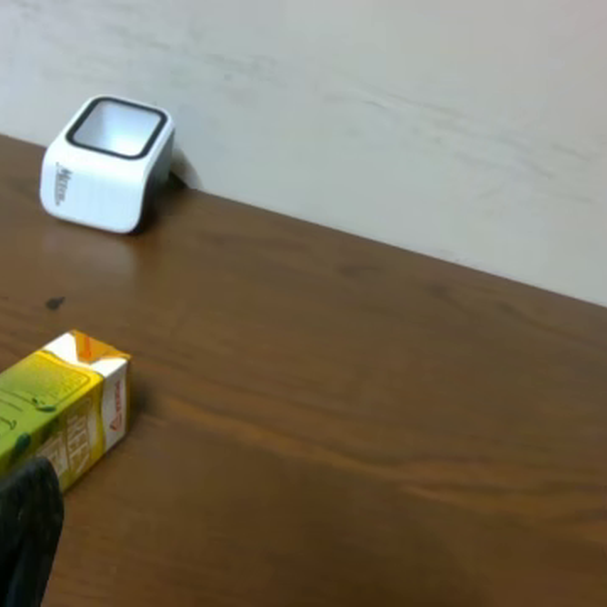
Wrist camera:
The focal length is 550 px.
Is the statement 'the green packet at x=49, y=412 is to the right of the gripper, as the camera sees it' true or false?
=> false
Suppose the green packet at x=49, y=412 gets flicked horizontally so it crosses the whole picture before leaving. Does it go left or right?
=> right
